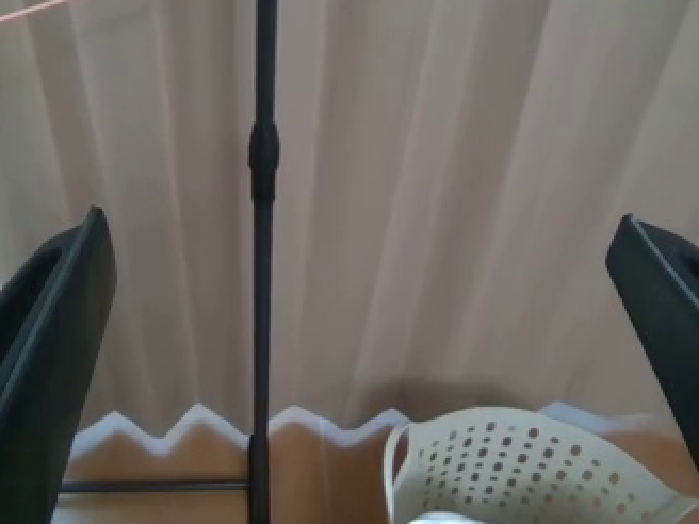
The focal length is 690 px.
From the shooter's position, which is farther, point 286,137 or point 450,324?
point 450,324

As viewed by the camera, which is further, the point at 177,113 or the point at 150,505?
the point at 150,505

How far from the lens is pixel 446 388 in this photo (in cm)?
139.3

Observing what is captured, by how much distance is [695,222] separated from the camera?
45.70 inches

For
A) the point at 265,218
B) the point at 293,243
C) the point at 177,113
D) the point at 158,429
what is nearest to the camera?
the point at 265,218

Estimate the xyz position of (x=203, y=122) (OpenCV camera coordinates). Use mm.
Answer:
(-198, -189, 935)

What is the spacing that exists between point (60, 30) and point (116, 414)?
0.859m

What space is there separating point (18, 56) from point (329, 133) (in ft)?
1.373

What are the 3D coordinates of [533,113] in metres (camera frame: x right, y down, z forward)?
(0.253, -0.204, 0.972)

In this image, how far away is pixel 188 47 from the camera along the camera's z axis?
0.859 meters

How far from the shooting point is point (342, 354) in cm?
130.0

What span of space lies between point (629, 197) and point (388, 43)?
47.9cm

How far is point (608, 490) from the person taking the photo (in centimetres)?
115.2

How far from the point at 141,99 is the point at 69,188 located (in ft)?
0.628

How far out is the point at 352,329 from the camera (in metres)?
1.248

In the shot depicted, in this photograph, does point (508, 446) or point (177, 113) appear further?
point (508, 446)

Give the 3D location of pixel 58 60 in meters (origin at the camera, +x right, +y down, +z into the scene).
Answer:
(-0.365, -0.253, 0.852)

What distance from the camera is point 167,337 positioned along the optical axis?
1231mm

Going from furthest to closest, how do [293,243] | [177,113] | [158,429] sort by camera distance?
[158,429] > [293,243] > [177,113]

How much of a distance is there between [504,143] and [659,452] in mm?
902

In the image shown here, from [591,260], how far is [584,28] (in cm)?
44.2

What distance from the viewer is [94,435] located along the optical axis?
54.37 inches

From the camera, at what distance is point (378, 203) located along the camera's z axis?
1063 mm
